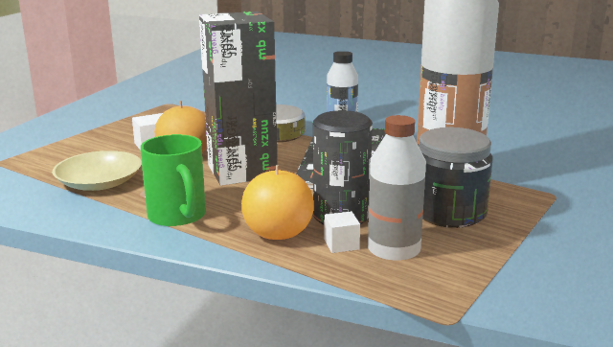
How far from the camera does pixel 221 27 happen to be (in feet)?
2.700

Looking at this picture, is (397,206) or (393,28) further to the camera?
(393,28)

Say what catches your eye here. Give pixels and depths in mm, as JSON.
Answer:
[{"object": "bottle", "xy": [458, 43], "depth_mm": 799}, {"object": "bowl", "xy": [97, 170], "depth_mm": 939}, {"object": "jar", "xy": [456, 176], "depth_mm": 758}]

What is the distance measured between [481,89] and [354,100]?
29.5 cm

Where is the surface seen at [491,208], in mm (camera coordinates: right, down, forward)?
(224, 42, 834)

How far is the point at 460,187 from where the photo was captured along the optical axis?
0.763 metres

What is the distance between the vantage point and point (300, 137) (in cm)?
106.3

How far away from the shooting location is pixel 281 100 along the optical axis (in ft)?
4.073

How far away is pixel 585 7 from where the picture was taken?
147.8 cm

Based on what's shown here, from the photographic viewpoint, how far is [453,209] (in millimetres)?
774

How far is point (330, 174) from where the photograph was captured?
0.763 metres

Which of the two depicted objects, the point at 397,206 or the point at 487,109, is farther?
the point at 487,109

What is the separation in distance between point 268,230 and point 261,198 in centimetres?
3.5

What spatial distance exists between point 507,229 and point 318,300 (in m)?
0.248

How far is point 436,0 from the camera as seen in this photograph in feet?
2.624

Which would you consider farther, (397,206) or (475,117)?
(475,117)

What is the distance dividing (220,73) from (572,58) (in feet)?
3.198

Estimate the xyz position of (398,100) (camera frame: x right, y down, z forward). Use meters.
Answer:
(0.166, -0.131, 1.239)
